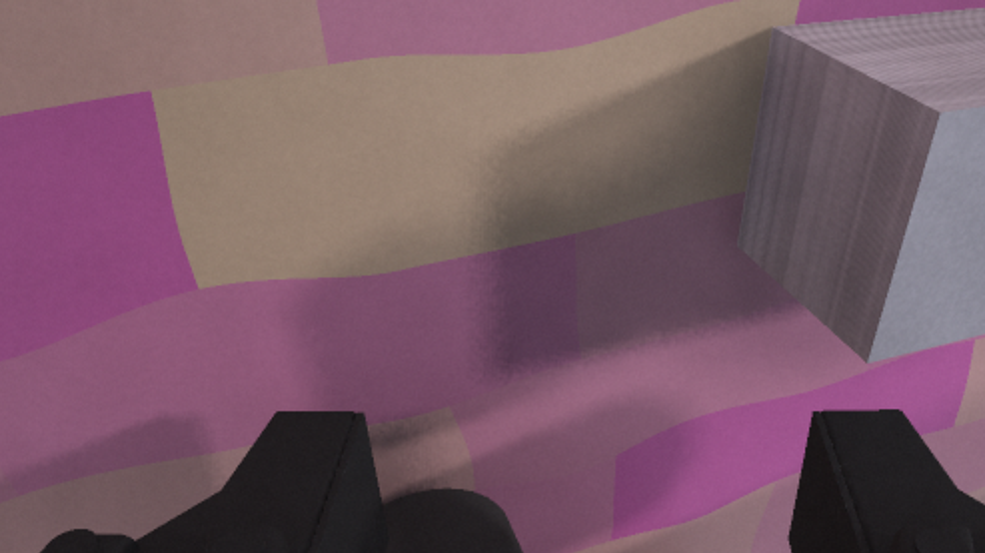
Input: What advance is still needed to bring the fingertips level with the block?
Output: 0.9 centimetres.
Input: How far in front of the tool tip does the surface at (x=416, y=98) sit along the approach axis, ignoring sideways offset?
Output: 1.6 centimetres.
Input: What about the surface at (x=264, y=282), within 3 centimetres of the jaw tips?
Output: No.
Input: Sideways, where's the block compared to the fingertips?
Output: 4.0 centimetres to the right.
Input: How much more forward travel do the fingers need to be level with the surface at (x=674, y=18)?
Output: 2.8 centimetres.
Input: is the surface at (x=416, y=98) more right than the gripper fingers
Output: No.
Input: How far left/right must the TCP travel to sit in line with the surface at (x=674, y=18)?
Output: 1.0 centimetres to the right.
